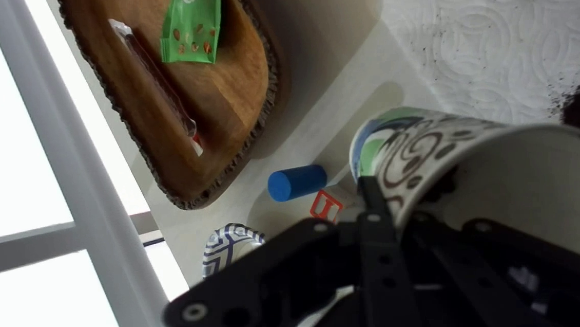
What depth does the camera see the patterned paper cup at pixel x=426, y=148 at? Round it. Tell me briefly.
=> 0.14 m or so.
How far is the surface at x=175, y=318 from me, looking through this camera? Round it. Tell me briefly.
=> Around 0.08 m.
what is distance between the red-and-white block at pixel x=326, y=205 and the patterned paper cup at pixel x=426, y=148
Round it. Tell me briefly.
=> Just about 0.22 m.
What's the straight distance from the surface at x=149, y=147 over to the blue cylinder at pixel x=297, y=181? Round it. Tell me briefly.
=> Approximately 0.24 m.
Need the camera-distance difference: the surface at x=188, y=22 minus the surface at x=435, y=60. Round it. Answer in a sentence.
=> The surface at x=188, y=22 is 0.14 m farther back.
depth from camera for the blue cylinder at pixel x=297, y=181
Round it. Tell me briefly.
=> 0.35 m, roughly.
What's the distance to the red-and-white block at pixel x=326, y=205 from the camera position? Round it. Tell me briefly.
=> About 0.36 m.
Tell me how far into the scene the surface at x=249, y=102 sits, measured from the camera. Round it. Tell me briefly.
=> 0.43 m, roughly.
